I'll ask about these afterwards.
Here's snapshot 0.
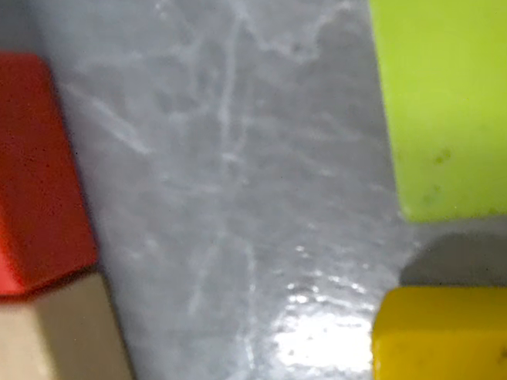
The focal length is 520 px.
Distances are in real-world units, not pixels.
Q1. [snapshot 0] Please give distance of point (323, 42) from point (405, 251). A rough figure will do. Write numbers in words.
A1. Three centimetres.

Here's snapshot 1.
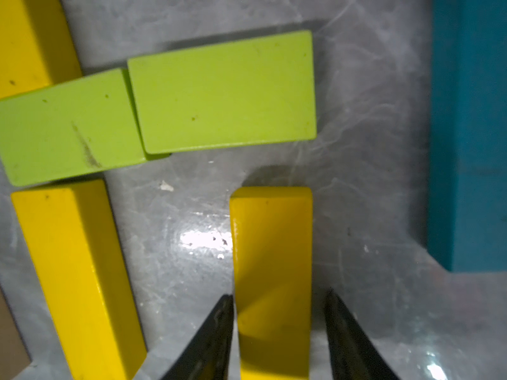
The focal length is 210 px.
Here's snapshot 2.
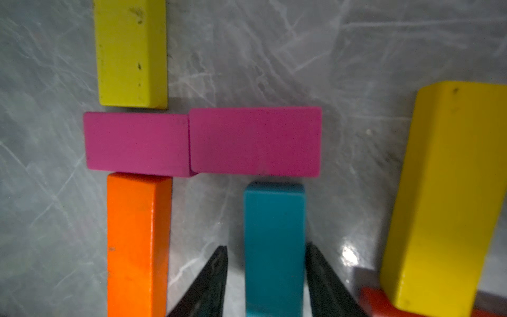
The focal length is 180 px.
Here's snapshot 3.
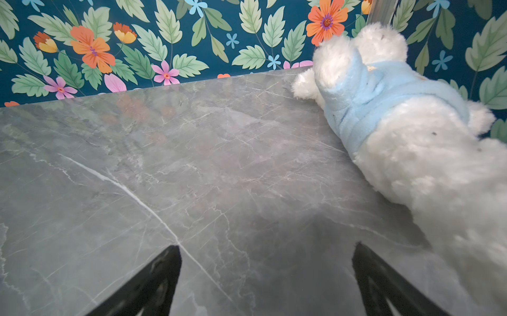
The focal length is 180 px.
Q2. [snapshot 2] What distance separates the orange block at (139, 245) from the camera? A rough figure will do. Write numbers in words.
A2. Ten centimetres.

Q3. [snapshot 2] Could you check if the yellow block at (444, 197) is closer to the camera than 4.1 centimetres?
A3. No.

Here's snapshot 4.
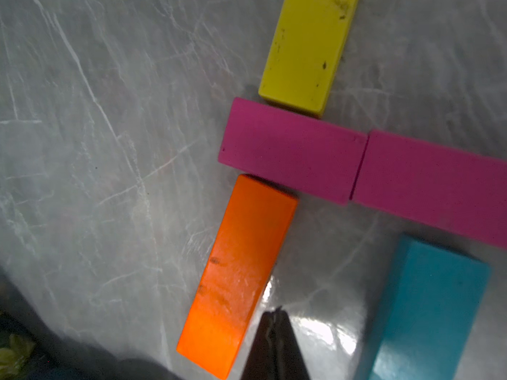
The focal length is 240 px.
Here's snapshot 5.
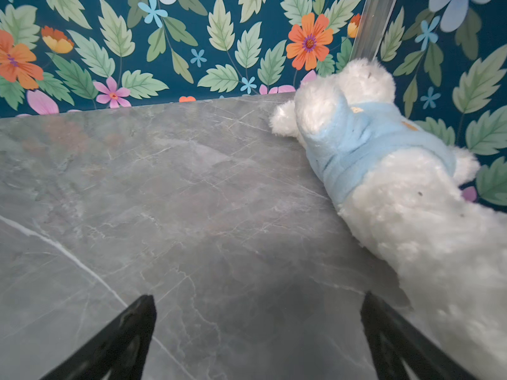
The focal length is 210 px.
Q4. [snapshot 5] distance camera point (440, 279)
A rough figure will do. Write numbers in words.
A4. Eleven centimetres.

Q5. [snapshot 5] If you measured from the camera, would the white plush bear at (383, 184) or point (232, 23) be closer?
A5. The white plush bear at (383, 184).

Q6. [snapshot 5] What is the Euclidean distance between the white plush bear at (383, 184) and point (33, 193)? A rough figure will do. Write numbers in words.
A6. Thirty-seven centimetres.

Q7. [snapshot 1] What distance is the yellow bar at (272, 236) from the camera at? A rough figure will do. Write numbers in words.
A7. Eight centimetres.

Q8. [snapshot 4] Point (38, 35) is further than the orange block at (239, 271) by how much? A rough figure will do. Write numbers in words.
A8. Four centimetres.

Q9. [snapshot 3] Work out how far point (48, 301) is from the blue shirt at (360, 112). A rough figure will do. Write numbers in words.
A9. Thirty-two centimetres.

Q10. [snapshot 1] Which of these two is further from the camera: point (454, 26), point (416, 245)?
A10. Point (416, 245).

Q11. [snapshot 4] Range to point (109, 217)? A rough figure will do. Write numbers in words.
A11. Fifteen centimetres.

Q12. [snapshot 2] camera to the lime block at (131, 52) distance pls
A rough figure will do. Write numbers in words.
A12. Eight centimetres.

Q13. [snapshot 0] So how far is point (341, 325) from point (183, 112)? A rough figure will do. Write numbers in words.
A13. Four centimetres.

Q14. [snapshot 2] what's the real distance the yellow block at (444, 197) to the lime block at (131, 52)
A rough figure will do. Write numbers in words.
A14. Fifteen centimetres.

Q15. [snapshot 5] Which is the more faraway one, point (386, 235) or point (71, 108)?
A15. Point (71, 108).

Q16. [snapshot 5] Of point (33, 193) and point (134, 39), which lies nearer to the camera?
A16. Point (33, 193).

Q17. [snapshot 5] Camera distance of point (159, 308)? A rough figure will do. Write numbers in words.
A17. Eighteen centimetres.

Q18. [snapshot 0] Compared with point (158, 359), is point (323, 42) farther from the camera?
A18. No.

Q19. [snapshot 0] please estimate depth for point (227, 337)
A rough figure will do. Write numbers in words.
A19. Nine centimetres.

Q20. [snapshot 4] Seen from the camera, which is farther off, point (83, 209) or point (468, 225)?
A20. Point (83, 209).

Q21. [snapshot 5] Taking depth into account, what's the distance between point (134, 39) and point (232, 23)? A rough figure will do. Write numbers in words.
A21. Fifteen centimetres.

